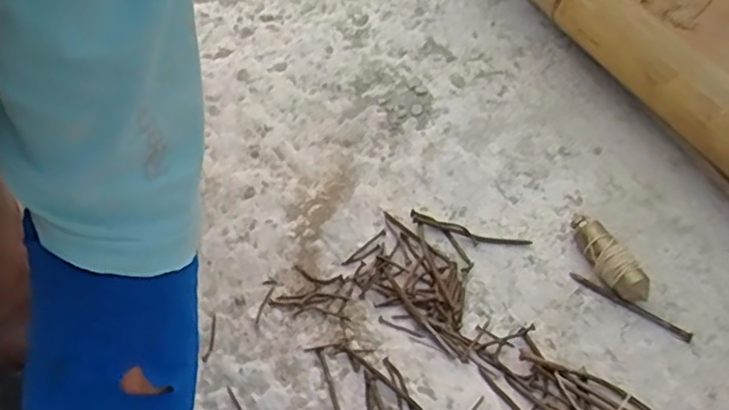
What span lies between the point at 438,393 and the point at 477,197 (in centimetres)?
18.0

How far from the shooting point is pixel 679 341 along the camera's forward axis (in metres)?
0.475

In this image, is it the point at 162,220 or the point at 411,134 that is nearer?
the point at 162,220

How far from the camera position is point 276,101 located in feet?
2.068

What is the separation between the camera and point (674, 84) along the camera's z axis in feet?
1.735

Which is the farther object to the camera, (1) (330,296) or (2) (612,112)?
(2) (612,112)

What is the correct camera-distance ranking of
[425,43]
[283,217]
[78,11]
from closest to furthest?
[78,11], [283,217], [425,43]

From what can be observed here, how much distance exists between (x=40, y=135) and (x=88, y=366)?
0.100 metres

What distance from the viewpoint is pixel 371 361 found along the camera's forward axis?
0.470m

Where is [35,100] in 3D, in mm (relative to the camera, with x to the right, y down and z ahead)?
(-122, -39, 240)

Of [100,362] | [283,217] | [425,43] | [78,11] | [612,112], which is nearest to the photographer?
[78,11]

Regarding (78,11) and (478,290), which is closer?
(78,11)

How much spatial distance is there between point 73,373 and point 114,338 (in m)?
0.026

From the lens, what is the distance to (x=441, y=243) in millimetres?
531

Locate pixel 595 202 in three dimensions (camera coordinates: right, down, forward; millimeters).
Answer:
(199, -2, 556)

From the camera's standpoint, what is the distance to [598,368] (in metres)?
0.466

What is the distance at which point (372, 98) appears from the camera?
631 millimetres

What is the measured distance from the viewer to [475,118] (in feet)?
2.003

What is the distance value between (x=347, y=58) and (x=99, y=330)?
444mm

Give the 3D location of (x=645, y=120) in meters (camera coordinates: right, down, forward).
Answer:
(0.255, -0.077, 0.583)

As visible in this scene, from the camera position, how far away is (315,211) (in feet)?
1.802

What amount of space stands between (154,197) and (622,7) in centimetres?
47.1

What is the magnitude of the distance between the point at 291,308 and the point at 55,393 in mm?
230
